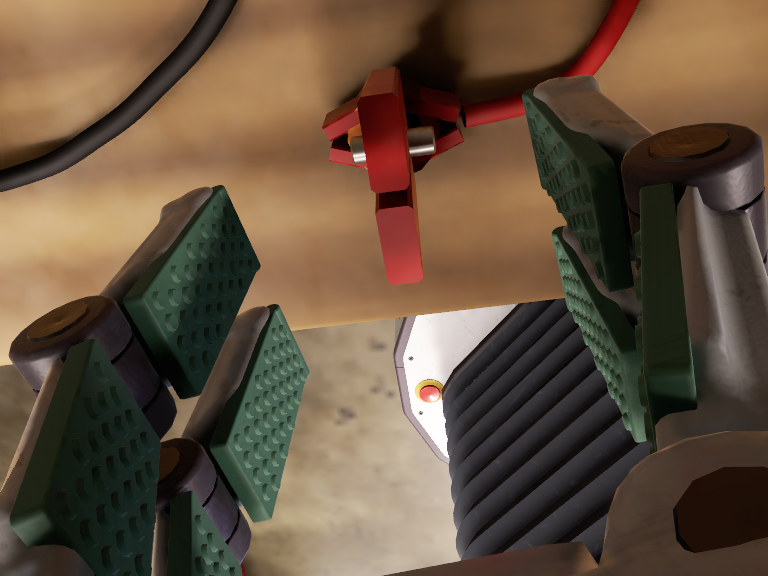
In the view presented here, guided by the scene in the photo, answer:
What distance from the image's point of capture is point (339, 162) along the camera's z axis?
203 mm

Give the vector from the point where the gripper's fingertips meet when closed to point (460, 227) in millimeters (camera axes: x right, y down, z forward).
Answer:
(23, -20, 106)

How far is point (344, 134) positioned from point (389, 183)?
67 millimetres

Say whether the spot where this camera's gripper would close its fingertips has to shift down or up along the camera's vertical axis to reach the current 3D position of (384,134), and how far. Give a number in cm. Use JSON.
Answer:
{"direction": "up", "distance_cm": 3.3}

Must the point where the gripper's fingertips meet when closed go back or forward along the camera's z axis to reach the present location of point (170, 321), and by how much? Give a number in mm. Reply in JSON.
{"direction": "back", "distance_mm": 28}

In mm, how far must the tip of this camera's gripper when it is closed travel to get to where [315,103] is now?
106

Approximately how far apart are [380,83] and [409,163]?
0.024 meters

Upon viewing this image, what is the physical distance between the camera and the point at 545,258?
24.0 centimetres

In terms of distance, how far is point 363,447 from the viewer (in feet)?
4.817

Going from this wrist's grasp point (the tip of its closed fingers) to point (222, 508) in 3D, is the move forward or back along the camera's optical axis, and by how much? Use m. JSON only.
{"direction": "back", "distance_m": 0.018}

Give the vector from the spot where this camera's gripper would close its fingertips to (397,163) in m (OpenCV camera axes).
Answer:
(-0.001, -0.027, 0.021)

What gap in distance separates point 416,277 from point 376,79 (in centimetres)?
5.2

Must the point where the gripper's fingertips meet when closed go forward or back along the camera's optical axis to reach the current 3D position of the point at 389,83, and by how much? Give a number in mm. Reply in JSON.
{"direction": "forward", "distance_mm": 29}

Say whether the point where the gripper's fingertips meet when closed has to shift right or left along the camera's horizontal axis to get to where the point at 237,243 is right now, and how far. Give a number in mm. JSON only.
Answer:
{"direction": "left", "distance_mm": 34}

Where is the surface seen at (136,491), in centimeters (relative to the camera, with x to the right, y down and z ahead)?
(-3.0, 2.5, 8.0)

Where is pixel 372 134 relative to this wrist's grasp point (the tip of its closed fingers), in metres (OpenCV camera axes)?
(-0.006, -0.033, 0.018)

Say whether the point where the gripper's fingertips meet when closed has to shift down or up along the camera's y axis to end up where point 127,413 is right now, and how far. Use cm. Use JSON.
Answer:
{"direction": "down", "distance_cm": 1.8}

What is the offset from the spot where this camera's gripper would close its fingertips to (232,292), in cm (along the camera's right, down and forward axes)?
(-3.3, 0.2, -0.2)

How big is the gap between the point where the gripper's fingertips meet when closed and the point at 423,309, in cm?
12.4

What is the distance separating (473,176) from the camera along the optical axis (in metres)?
0.225
